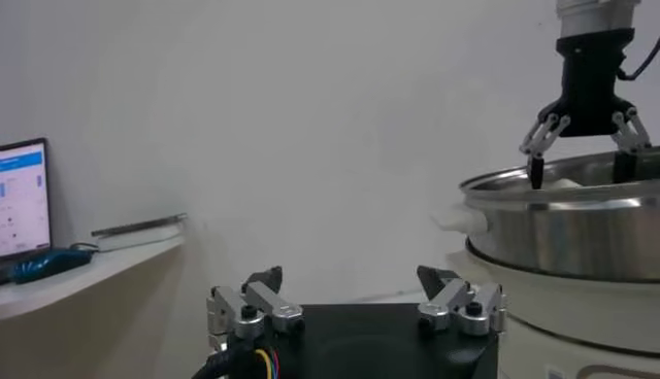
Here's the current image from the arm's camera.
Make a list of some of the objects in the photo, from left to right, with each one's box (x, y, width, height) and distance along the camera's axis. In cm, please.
- laptop: [0, 138, 52, 128], 64.0 cm
- white book: [97, 223, 86, 29], 59.6 cm
- silver metal steamer pot: [461, 148, 199, 134], 25.0 cm

